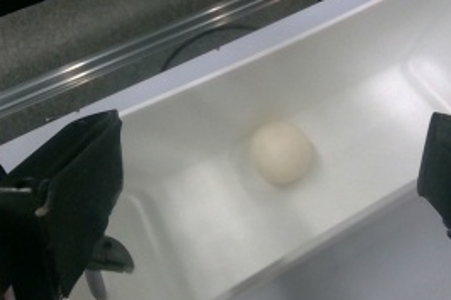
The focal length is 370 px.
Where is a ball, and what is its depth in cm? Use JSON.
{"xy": [282, 153], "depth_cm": 25.7}
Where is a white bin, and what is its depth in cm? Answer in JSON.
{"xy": [417, 36], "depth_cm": 26.6}
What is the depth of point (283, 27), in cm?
32.5
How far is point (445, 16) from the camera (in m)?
0.25
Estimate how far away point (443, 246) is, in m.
0.23
